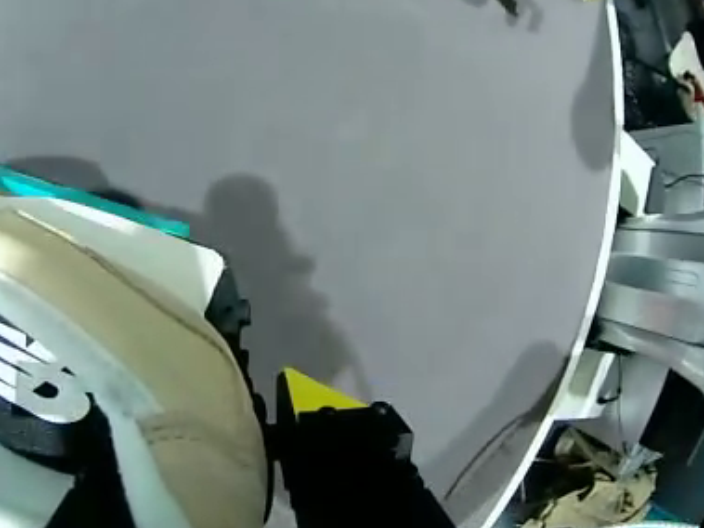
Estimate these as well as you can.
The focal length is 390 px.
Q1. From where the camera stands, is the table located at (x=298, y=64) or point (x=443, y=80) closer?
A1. table located at (x=298, y=64)

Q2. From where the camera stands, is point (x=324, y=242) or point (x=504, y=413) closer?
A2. point (x=324, y=242)

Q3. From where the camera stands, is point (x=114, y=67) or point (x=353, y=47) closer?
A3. point (x=114, y=67)

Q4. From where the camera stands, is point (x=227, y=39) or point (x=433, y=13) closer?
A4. point (x=227, y=39)

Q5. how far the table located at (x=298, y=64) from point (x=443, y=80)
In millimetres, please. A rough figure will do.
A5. 179

